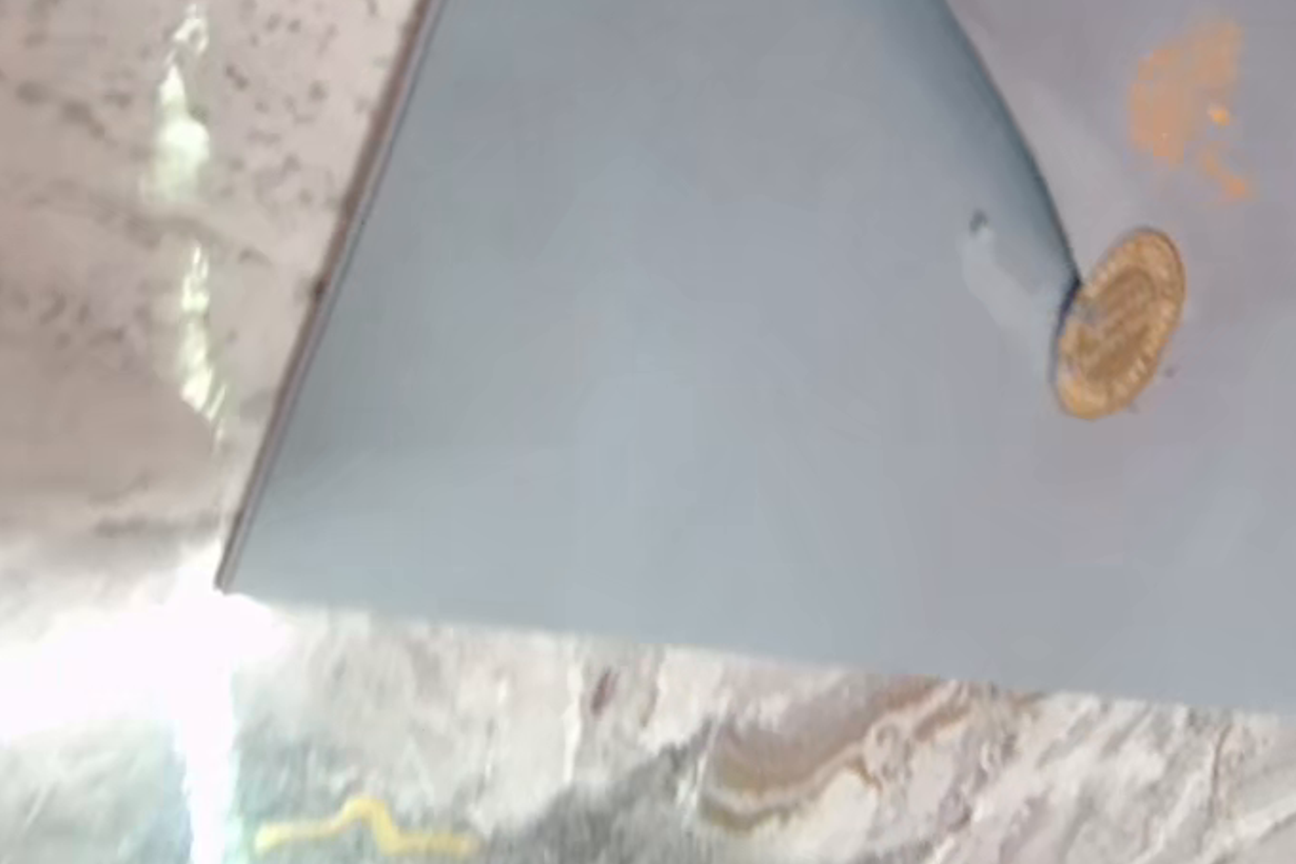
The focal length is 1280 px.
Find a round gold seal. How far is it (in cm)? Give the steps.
Location: (1116, 328)
Edge pixels: (1074, 414), (1164, 234)
Span in the image = sqrt((1164 - 1074)**2 + (414 - 234)**2) = 201 px
Physical span ~ 2.5 cm
Depth = focal length * physical span / span in the image = 1280 * 2.5 / 201 = 15.9 cm
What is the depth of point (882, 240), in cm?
14.5
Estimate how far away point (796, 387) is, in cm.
14.6
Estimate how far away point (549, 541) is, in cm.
13.6
